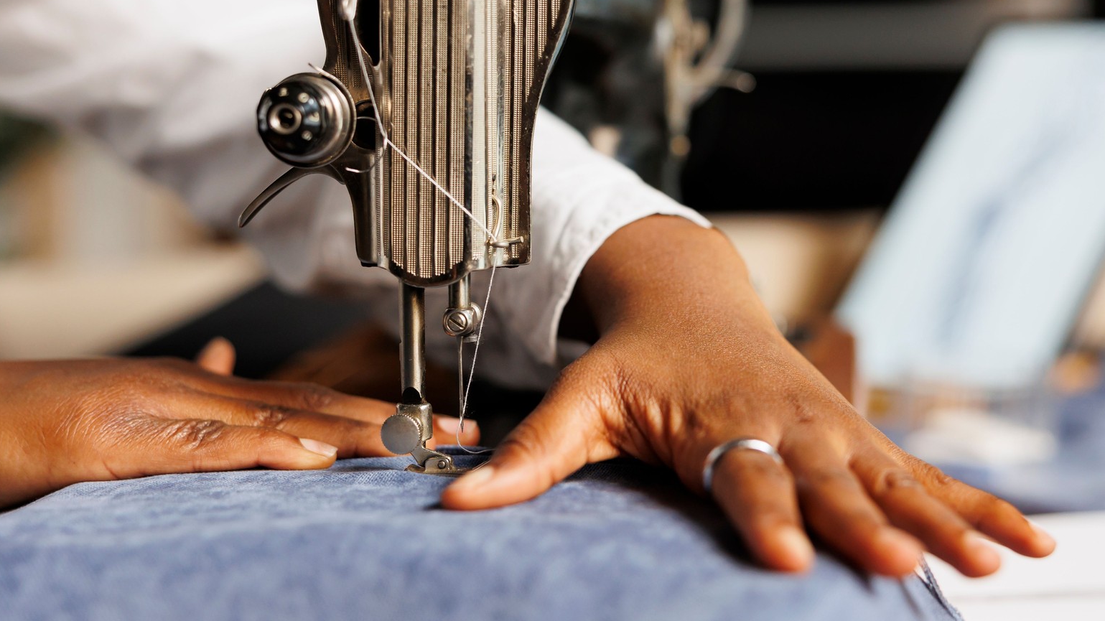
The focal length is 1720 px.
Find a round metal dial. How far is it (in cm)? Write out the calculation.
Pixel: (305, 120)
Edge pixels: (255, 113), (353, 126)
Size in the image = √((353 - 255)² + (126 - 113)²) = 99 px
Real size ≈ 2.6 cm
Distance from the camera = focal length × real size / size in the image = 1720 × 2.6 / 99 = 45.2 cm
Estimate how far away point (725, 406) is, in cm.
45.0
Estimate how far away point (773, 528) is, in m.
0.40
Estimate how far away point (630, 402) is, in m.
0.46
